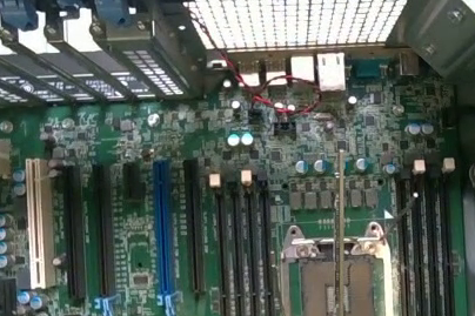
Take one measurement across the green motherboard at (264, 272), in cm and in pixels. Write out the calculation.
Physical size ≈ 30.5 cm
Endpoints: (19, 301), (462, 250)
Apparent size = √((462 - 19)² + (301 - 250)²) = 446 px
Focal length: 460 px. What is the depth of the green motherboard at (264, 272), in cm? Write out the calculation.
Depth = focal length · physical size / apparent size = 460 · 30.5 / 446 = 31.5 cm
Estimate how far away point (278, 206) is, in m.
0.32
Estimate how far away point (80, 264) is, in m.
0.31
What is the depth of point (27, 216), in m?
0.31
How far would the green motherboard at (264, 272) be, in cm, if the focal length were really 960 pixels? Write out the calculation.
Depth = focal length · physical size / apparent size = 960 · 30.5 / 446 = 65.7 cm
